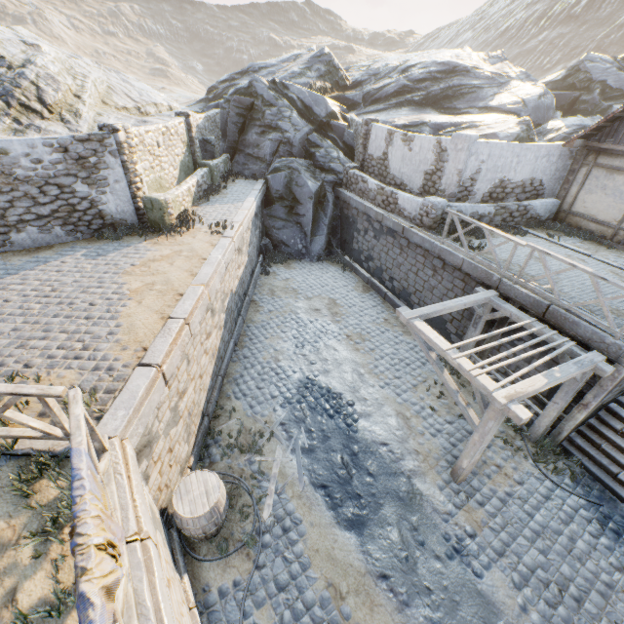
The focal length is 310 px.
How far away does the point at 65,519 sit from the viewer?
372 centimetres

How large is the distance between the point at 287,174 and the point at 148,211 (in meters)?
7.89

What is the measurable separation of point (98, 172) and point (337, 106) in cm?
1420

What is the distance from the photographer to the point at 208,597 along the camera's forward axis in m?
5.71

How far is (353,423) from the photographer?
878cm

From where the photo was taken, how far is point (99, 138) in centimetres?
927

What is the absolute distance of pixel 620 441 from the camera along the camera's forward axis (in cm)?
780

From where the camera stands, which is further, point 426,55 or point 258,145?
point 426,55

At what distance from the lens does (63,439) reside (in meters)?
4.37

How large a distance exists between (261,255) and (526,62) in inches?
3766

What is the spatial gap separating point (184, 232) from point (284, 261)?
6.42 meters

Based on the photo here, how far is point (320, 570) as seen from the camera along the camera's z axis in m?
6.08

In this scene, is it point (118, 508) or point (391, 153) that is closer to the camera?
point (118, 508)

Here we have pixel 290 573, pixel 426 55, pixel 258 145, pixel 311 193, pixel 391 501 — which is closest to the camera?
pixel 290 573

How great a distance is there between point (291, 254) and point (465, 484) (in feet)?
42.2

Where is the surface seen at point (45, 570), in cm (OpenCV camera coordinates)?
(-288, 280, 337)

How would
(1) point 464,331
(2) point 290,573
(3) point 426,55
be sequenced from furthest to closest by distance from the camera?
(3) point 426,55 → (1) point 464,331 → (2) point 290,573

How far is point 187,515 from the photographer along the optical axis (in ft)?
19.0

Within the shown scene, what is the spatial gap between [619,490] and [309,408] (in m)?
7.67

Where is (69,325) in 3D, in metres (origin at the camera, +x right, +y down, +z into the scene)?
(-5.21, 0.28, 6.71)

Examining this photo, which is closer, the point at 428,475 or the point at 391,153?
the point at 428,475

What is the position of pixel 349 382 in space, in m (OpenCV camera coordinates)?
(1.20, 2.27, 10.00)

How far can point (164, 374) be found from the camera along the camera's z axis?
5.81 meters
